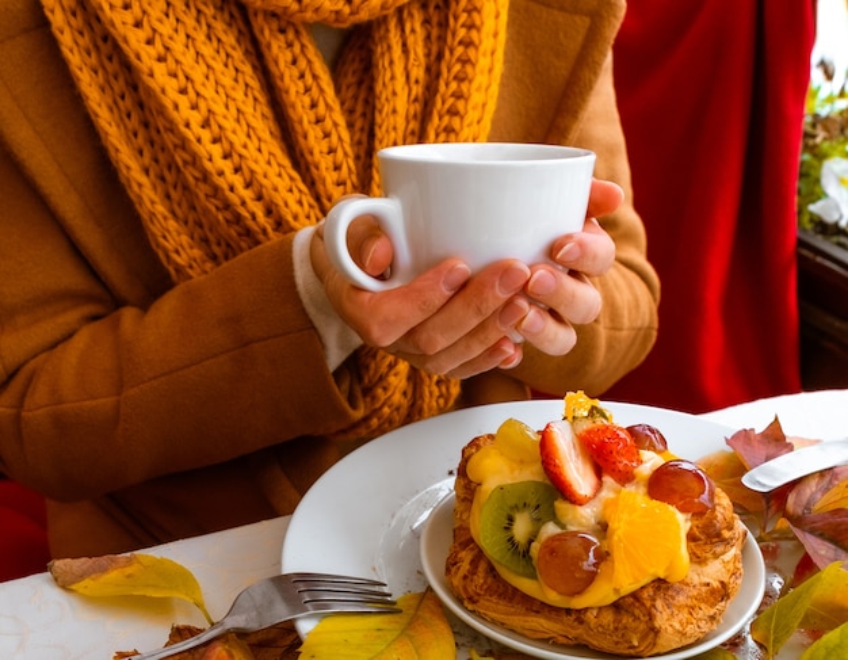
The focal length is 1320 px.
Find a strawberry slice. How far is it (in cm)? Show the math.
Position in the image: (568, 462)
Opposite edges: (549, 423), (587, 500)
Size in the image = sqrt((587 - 549)**2 + (500 - 423)**2) = 86 px
Real size ~ 3.3 cm
Depth = focal length * real size / size in the image = 1320 * 3.3 / 86 = 50.7 cm
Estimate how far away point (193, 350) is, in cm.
67.4
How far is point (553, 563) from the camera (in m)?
0.487
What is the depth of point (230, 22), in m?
0.707
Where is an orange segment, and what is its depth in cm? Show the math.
Position in the image: (645, 540)
Opposite edges: (623, 491), (668, 580)
Size in the image = sqrt((668 - 623)**2 + (580 - 491)**2) = 100 px
Real size ~ 3.7 cm
Depth = focal length * real size / size in the image = 1320 * 3.7 / 100 = 48.8 cm
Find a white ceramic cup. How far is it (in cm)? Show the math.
Position in the image: (468, 205)
Opposite edges: (324, 235), (589, 180)
Size in the image = sqrt((589 - 324)**2 + (235 - 180)**2) = 271 px
Real size ~ 10.6 cm
Depth = focal length * real size / size in the image = 1320 * 10.6 / 271 = 51.6 cm
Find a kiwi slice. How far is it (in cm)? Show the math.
Position in the image: (515, 522)
Opposite edges: (501, 564), (530, 481)
Size in the image = sqrt((530 - 501)**2 + (564 - 481)**2) = 88 px
Real size ~ 3.4 cm
Depth = focal length * real size / size in the image = 1320 * 3.4 / 88 = 51.0 cm
